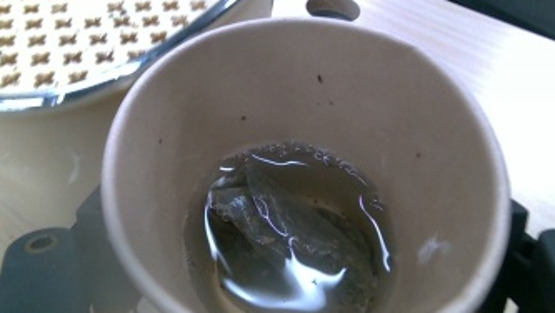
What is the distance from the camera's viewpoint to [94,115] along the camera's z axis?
71mm

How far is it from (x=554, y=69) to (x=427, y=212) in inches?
11.46

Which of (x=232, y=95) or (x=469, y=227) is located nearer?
(x=469, y=227)

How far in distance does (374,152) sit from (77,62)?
10.5cm

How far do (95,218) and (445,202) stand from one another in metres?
0.077

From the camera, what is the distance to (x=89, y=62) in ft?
0.398

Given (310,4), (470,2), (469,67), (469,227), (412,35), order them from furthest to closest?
(470,2), (310,4), (412,35), (469,67), (469,227)

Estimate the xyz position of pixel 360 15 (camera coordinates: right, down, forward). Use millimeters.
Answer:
(75, -128, 331)

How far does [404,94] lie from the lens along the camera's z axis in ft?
0.303

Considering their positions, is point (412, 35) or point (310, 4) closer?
point (412, 35)

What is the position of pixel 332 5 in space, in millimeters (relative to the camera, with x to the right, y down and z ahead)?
(53, -146, 350)

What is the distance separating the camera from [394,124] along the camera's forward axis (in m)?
0.099

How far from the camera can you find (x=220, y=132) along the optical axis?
0.115 m

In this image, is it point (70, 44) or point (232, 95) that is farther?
point (70, 44)

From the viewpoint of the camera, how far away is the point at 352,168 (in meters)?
0.128

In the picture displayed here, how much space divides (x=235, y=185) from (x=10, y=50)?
9.5 cm

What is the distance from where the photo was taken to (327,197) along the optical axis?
136 millimetres

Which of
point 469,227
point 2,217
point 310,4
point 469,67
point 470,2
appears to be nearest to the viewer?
point 469,227

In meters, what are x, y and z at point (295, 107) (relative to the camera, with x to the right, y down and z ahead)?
(0.006, -0.016, 0.118)

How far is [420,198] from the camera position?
0.096 m

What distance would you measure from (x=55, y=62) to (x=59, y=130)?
0.048 meters

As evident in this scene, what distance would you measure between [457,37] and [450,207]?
287 millimetres

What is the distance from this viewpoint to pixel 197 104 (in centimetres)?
9.5
